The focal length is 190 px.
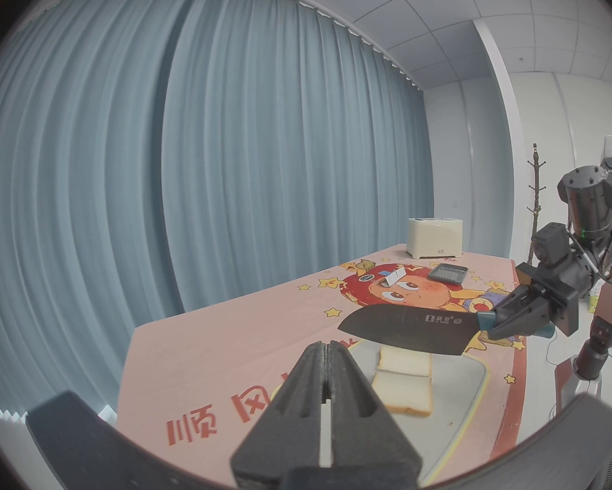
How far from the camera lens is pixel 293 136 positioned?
1090 millimetres

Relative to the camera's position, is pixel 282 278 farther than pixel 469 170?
No

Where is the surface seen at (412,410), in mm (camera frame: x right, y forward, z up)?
(115, 142, -184)

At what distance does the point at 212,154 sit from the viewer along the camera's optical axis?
835 mm

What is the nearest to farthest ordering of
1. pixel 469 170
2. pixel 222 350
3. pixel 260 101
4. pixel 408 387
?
pixel 408 387
pixel 222 350
pixel 260 101
pixel 469 170

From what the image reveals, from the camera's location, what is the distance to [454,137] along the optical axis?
2009 mm

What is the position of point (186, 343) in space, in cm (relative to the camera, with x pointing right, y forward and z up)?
(-23.2, 29.9, -18.7)

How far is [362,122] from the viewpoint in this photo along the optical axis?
1.413 metres

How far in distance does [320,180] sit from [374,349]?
3.845 ft

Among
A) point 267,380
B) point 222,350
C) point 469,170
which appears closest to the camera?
point 267,380

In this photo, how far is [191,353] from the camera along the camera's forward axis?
0.273 meters

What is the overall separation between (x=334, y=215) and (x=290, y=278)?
552mm

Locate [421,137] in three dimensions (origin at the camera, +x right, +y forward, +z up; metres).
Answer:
(1.592, 2.119, 1.526)

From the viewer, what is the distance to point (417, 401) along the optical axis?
0.147m

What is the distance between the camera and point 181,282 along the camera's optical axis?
0.774m

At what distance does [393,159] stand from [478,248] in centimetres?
182.7

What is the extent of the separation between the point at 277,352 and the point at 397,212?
195.6 centimetres

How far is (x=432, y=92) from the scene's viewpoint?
205.4cm

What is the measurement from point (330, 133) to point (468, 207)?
2301 mm

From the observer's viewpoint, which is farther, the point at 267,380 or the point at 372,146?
the point at 372,146

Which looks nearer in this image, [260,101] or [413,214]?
[260,101]

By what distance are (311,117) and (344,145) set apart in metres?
0.339

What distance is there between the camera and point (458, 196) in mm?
2155
